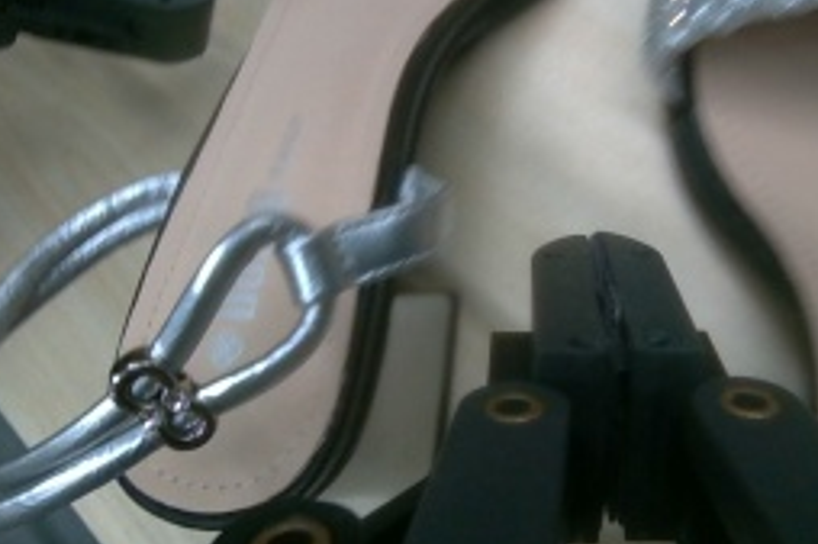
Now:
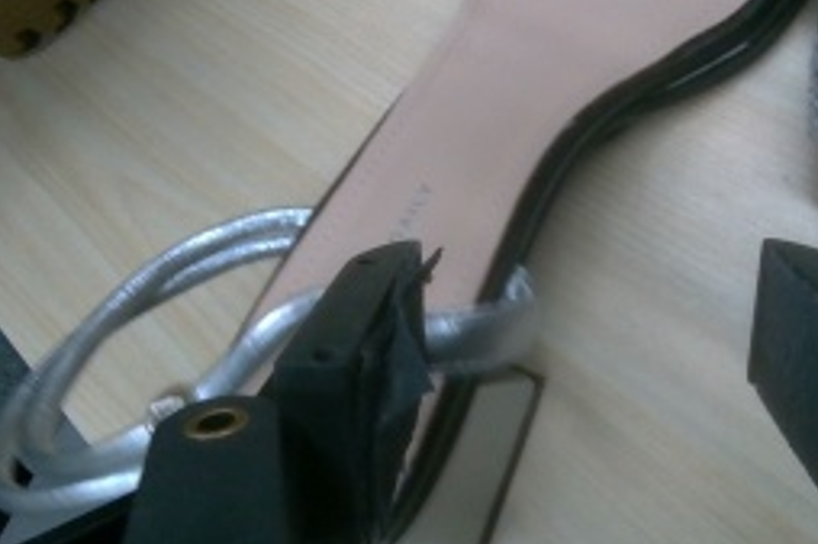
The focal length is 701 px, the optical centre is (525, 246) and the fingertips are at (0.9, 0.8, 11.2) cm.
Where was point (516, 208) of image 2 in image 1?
[388, 127]
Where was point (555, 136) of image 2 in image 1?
[409, 57]
